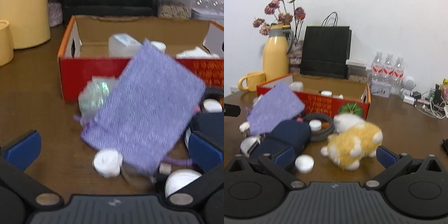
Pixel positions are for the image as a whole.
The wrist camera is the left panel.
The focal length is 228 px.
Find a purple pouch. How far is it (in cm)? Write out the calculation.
Location: (145, 106)
Endpoints: (112, 87), (180, 136)
Apparent size = √((180 - 112)² + (136 - 87)²) = 84 px
True size ≈ 9.8 cm
Distance from the camera = focal length × true size / apparent size = 228 × 9.8 / 84 = 26.6 cm
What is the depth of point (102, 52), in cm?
47.6
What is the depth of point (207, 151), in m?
0.111
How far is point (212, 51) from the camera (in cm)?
48.9
